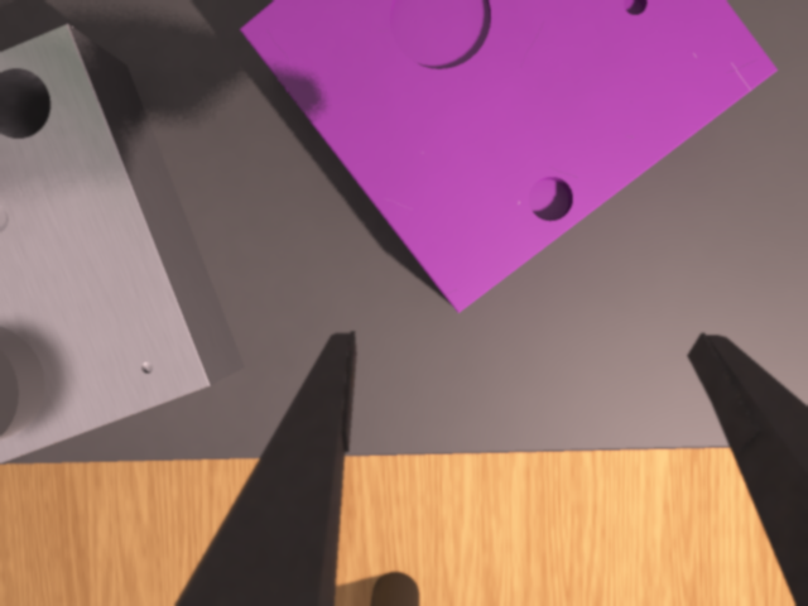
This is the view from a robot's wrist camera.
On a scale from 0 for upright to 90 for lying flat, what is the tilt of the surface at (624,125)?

90°.

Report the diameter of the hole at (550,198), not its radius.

1.8 centimetres.

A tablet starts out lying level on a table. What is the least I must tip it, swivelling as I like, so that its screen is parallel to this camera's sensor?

4°.

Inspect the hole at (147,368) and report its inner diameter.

0.5 centimetres.

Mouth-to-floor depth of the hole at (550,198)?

0.7 centimetres.

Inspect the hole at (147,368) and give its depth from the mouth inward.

0.3 centimetres.

